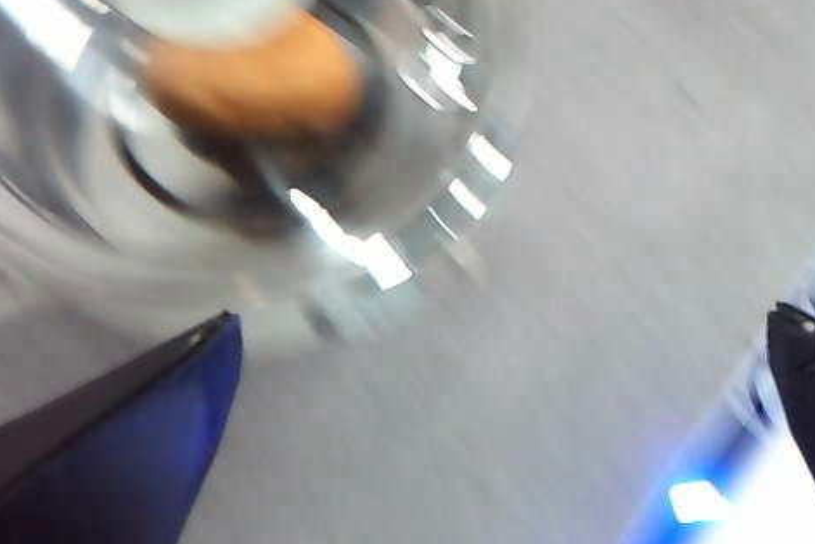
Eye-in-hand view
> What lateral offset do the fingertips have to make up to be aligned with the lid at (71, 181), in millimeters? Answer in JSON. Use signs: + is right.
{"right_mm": -175}
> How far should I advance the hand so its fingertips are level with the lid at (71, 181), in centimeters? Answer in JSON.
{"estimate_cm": 18.2}
